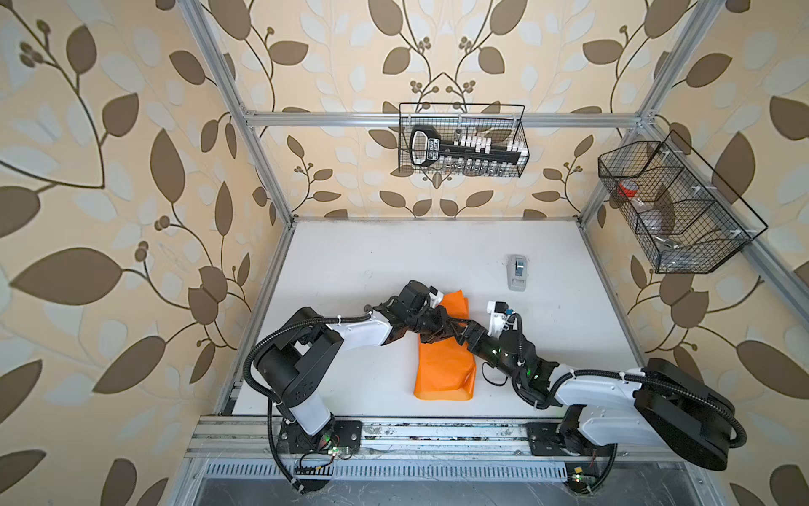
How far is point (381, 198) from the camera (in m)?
1.196
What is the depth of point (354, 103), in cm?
91.5
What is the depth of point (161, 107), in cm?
67.0
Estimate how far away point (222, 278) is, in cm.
88.3
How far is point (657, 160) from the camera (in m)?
0.843
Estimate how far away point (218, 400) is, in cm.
86.0
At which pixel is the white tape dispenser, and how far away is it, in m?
(517, 264), 1.026 m
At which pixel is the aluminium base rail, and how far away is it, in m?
(204, 438), 0.767 m
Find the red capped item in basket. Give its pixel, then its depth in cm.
(629, 187), 88.8 cm
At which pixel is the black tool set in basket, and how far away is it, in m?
(427, 146), 0.849 m
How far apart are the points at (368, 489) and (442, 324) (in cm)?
39.8
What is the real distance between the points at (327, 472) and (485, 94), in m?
1.065
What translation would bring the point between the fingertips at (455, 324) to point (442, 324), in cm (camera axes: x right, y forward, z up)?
-4.0, -6.4, 1.5
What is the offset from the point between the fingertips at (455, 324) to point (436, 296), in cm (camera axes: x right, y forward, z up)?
-4.7, 3.4, 7.1
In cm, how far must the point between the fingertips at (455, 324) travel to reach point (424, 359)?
12.0
